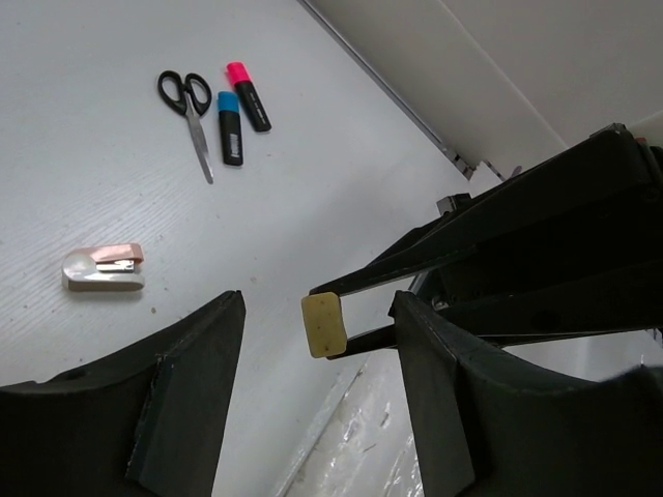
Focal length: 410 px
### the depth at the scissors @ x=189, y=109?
49.0 cm

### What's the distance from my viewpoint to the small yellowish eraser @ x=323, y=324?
15.1 cm

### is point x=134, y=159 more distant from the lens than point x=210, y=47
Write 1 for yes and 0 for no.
0

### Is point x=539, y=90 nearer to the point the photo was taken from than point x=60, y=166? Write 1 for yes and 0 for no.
0

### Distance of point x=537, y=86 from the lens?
67.4 cm

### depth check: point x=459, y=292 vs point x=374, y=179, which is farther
point x=374, y=179

